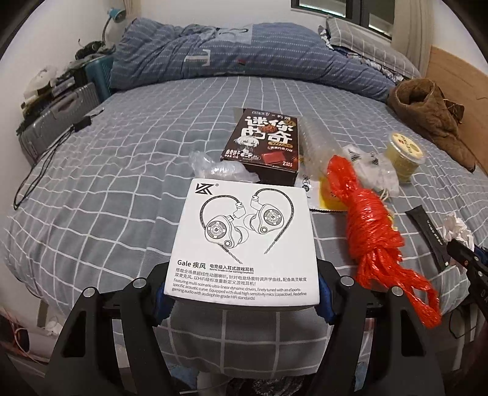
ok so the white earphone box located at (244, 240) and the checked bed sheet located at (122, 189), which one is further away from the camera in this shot the checked bed sheet
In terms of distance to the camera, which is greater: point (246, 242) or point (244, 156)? point (244, 156)
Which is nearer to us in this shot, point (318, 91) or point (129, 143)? point (129, 143)
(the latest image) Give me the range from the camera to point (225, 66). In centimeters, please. 68.3 cm
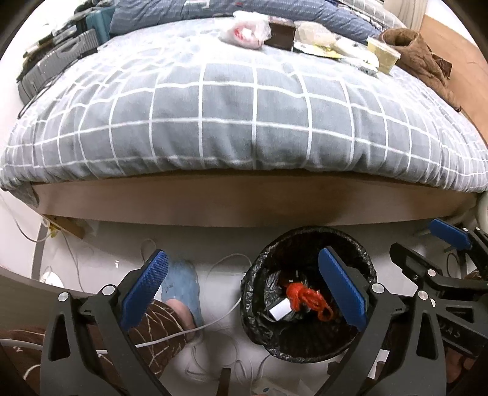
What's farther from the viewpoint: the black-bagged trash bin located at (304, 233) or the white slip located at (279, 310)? the white slip
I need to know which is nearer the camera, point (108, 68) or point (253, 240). point (108, 68)
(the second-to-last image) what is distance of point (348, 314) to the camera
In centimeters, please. 5.3 cm
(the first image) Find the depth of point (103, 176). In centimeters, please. 24.7 cm
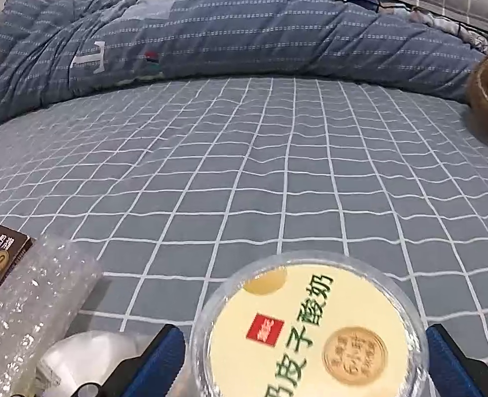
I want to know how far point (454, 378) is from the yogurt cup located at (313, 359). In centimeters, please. 4.8 cm
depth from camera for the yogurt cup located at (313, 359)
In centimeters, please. 9.0 cm
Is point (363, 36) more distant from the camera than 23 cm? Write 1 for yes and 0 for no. 1
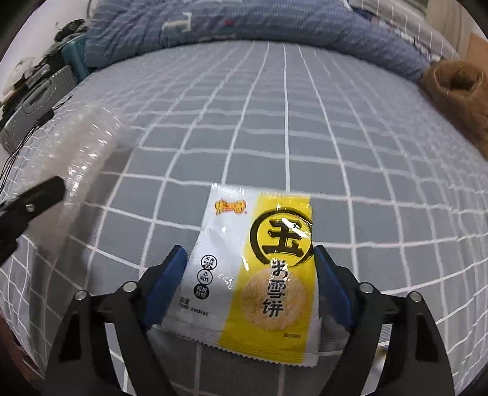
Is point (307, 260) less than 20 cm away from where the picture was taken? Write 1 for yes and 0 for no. 1
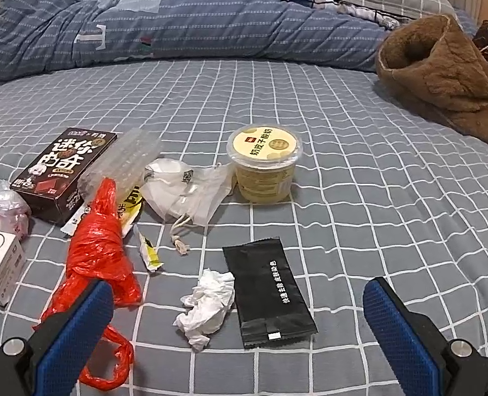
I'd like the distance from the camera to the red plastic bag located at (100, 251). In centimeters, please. 24.7 cm
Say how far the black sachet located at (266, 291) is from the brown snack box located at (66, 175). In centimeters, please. 26.8 cm
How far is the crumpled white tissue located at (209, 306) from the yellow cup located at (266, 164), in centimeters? 16.7 cm
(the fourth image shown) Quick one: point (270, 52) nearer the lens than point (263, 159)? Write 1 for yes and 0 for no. 0
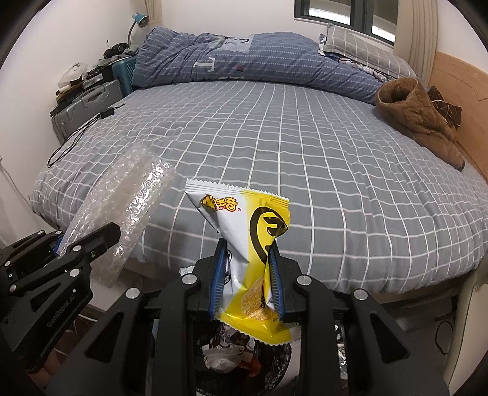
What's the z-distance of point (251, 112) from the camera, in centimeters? 53.7 cm
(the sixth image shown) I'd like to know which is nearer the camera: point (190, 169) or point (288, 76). point (190, 169)
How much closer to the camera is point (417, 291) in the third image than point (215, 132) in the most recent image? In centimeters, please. 25.1 cm
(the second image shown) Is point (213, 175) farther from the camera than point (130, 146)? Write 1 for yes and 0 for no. 1
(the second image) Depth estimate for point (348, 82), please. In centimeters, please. 15.7 cm
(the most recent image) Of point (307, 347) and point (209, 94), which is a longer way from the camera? point (209, 94)
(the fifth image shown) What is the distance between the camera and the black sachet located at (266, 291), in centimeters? 26.5 cm
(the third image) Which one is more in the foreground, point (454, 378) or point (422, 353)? point (454, 378)
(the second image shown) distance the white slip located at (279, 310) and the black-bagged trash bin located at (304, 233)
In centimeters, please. 25.0 cm
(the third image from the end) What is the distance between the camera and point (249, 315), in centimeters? 9.2 cm
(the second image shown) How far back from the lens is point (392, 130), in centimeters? 14.7 cm
